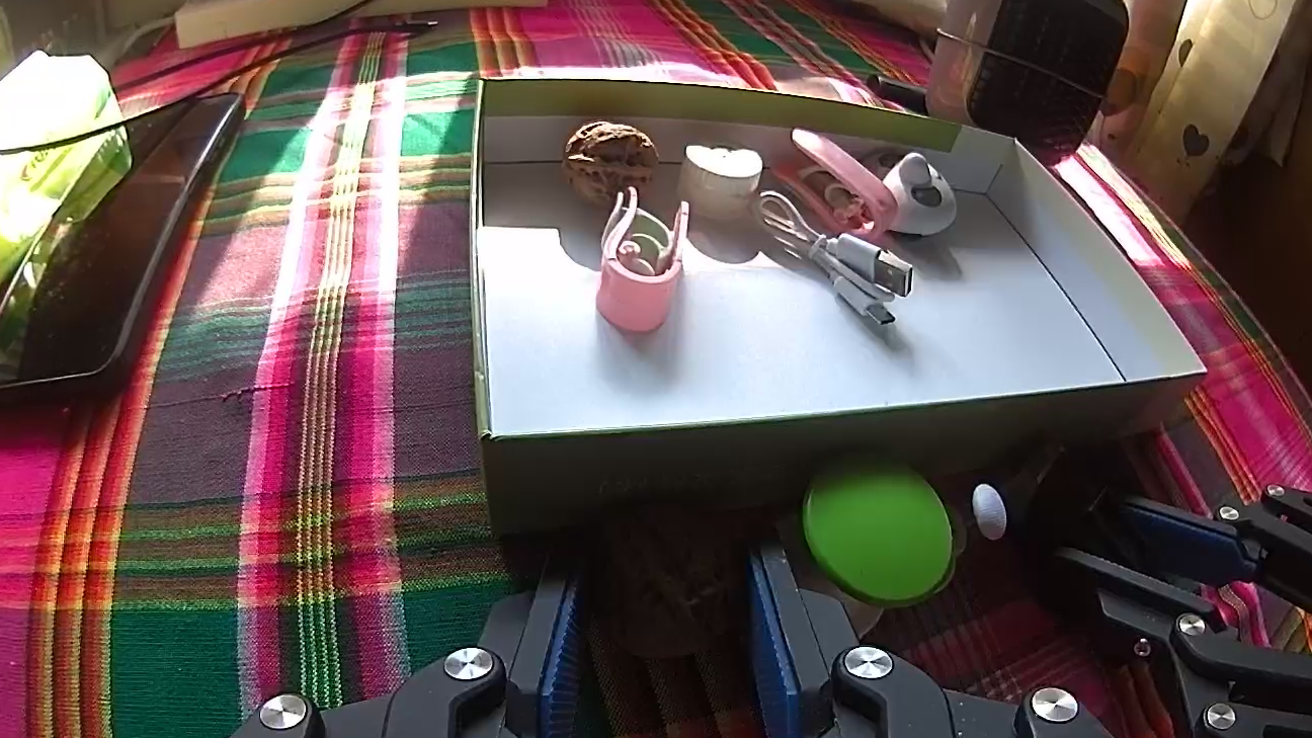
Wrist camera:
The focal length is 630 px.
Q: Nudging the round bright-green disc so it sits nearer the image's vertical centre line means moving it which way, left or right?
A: Left.
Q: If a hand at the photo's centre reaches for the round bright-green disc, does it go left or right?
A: Right.
